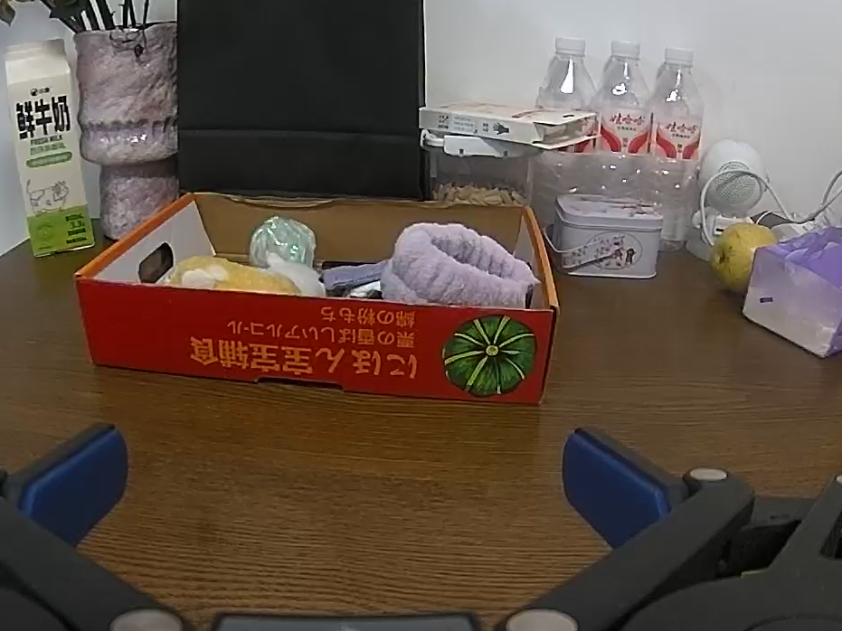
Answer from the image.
- camera to the purple bag distance pls
Reply in plain English.
- The distance between the lens and the purple bag is 46.6 cm.
- Which would the camera see as farther away: the red cardboard box or the pear? Reply in plain English.
- Ranking the red cardboard box and the pear by depth, the farther comes out as the pear.
- How long is the purple fluffy headband at its longest point? Reply in plain English.
- Taking its longest dimension, the purple fluffy headband measures about 9.7 cm.
- Which is closest to the camera between the purple fluffy headband and the small tin? Reply in plain English.
- Looking at the purple fluffy headband and the small tin, what sits nearer the lens is the purple fluffy headband.
